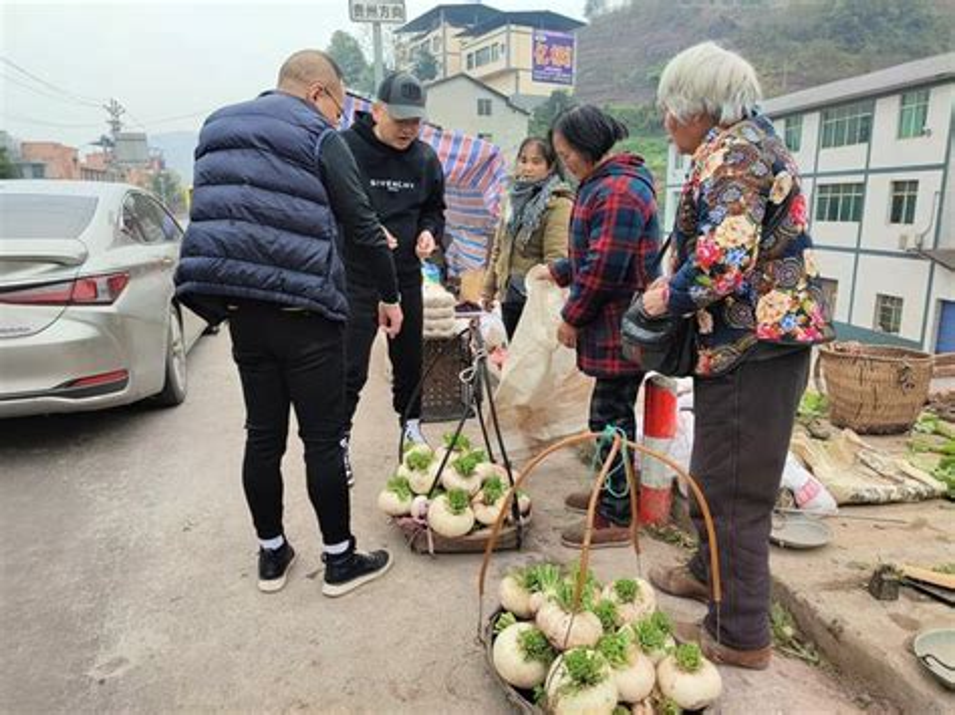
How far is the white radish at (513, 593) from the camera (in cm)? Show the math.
Edge pixels: (516, 573), (516, 616)
True size ≈ 13.3 cm
Apparent size = 616 - 573 = 43 px
Focal length ≈ 670 px
Depth = focal length * true size / apparent size = 670 * 13.3 / 43 = 207.2 cm
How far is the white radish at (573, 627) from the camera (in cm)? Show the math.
Edge pixels: (535, 616), (602, 635)
True size ≈ 18.9 cm
Apparent size = sqrt((602 - 535)^2 + (635 - 616)^2) = 70 px
Depth = focal length * true size / apparent size = 670 * 18.9 / 70 = 180.9 cm
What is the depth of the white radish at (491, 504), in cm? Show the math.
Edge pixels: (496, 476), (480, 524)
True size ≈ 21.3 cm
Apparent size = sqrt((496 - 480)^2 + (524 - 476)^2) = 51 px
Depth = focal length * true size / apparent size = 670 * 21.3 / 51 = 279.8 cm
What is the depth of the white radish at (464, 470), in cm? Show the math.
Edge pixels: (471, 450), (471, 496)
True size ≈ 19.5 cm
Apparent size = 496 - 450 = 46 px
Depth = focal length * true size / apparent size = 670 * 19.5 / 46 = 284.0 cm
